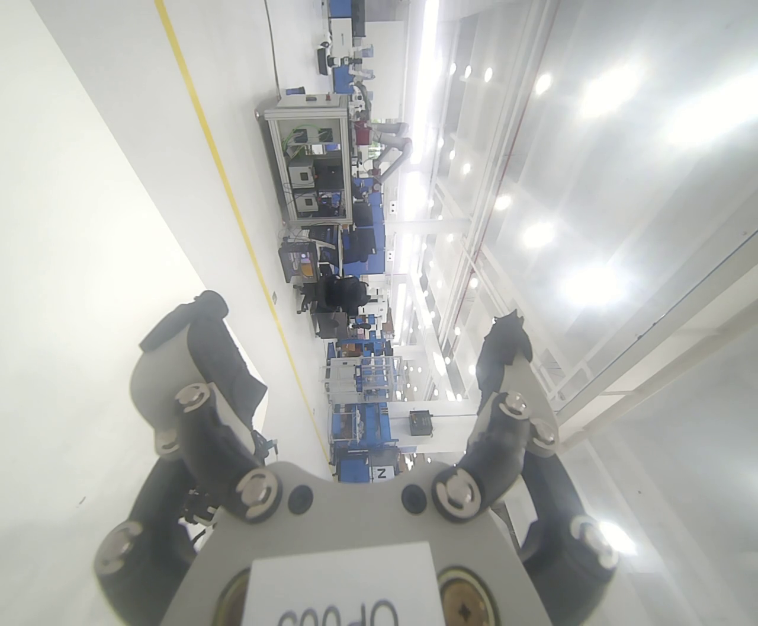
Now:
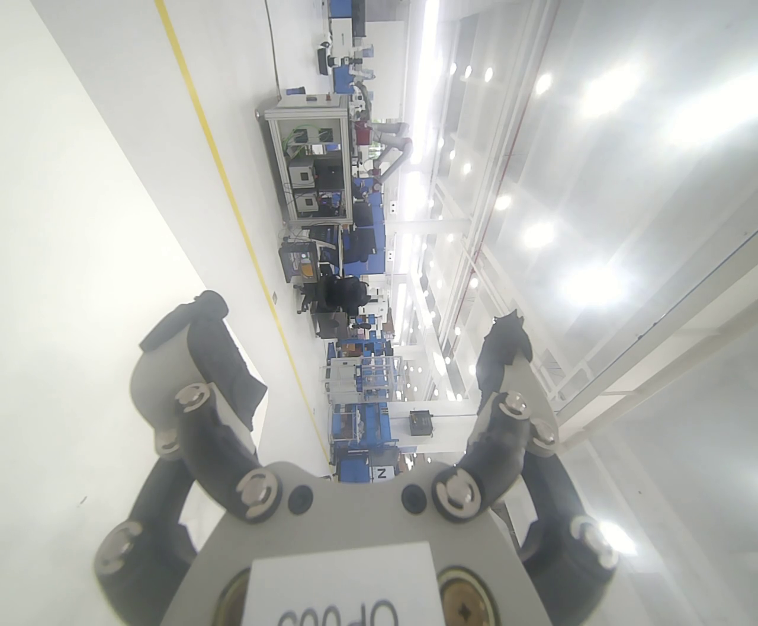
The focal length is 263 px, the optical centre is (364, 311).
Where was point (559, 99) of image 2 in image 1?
[558, 99]
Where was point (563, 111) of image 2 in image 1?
[563, 111]
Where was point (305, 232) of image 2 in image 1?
[305, 232]
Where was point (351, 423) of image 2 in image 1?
[351, 423]
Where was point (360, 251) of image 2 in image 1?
[360, 251]
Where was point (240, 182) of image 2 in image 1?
[240, 182]
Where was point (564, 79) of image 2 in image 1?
[564, 79]
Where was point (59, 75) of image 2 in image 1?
[58, 75]
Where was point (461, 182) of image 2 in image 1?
[461, 182]
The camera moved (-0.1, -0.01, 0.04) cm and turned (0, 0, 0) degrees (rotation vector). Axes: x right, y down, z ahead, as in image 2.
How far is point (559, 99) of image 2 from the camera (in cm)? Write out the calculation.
Same point in image 1: (558, 99)
Lens distortion: small
Without the rotation = (558, 99) rotated by (0, 0, 0) degrees = (558, 99)
Disparity in x = 558 - 559 = -1 px, too small to triangulate
Depth ≈ 462.3 cm
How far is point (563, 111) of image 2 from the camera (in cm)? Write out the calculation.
Same point in image 1: (563, 111)
Lens distortion: small
Without the rotation = (563, 111) rotated by (0, 0, 0) degrees = (563, 111)
Disparity in x = 563 - 563 = 0 px, too small to triangulate
Depth ≈ 457.2 cm
